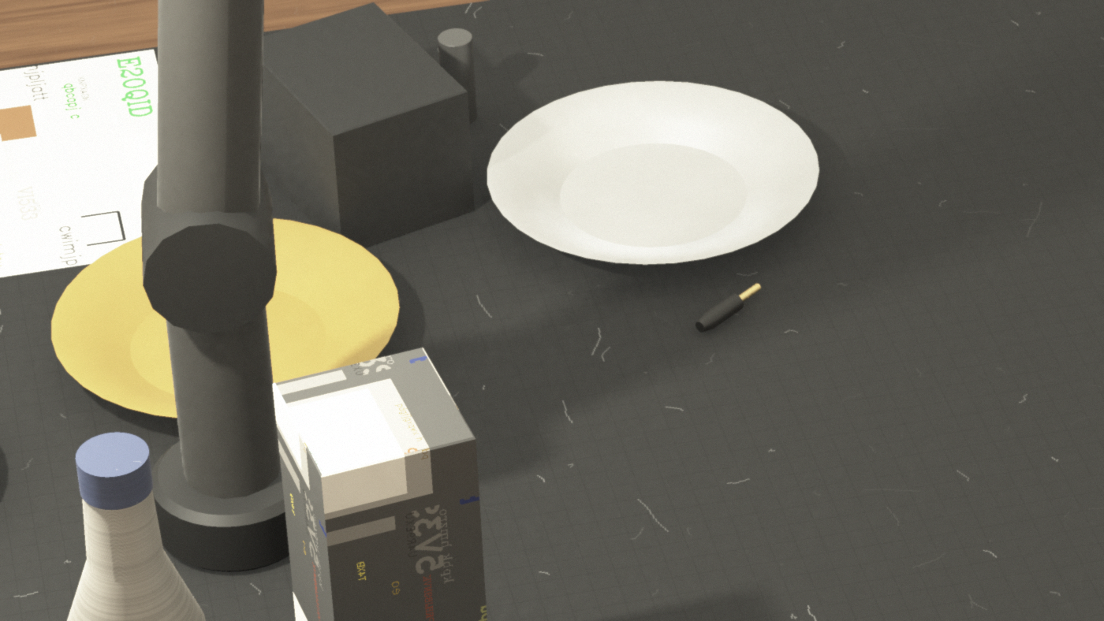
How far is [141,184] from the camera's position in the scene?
2215 millimetres

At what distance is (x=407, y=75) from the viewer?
84.66 inches

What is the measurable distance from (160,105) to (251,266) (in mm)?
86

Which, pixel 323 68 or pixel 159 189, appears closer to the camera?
pixel 159 189

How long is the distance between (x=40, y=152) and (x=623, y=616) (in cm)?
52.9

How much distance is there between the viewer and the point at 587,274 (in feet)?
6.979

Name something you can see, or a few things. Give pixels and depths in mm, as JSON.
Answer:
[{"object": "plug", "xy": [725, 310], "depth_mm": 2082}, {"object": "plate", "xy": [653, 172], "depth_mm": 2197}]

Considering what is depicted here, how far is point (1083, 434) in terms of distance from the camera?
6.551ft

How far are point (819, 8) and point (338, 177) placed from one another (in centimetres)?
36.3

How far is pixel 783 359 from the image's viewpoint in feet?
6.752

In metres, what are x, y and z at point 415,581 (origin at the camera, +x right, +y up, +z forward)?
(-0.060, -0.119, 1.752)

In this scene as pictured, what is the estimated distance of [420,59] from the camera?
7.096ft

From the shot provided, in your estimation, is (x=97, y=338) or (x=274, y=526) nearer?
(x=274, y=526)

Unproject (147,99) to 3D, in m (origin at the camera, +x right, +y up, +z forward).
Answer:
(-0.231, 0.121, 2.286)

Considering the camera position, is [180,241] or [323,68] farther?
[323,68]

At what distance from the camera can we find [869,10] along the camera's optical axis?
233.6cm

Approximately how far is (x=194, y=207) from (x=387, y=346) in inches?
10.75

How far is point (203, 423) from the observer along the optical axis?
74.82 inches
